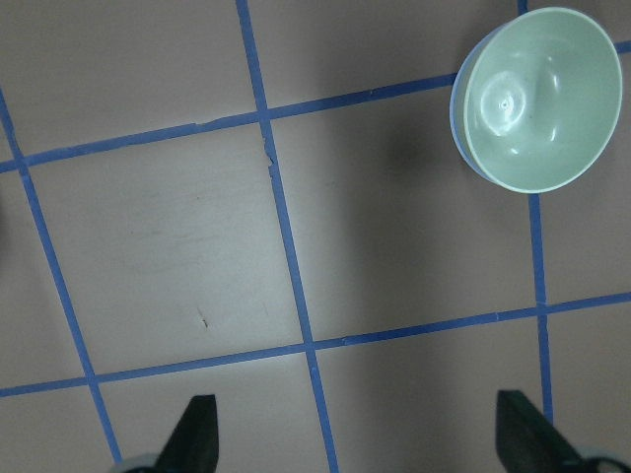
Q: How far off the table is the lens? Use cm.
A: 44 centimeters
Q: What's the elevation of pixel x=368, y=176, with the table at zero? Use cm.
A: 0 centimeters
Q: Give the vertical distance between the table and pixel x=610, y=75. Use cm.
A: 5 centimeters
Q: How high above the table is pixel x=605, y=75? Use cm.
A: 5 centimeters
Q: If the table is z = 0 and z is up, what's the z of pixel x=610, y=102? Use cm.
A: 5 centimeters
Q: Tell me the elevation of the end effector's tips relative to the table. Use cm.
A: 30 centimeters
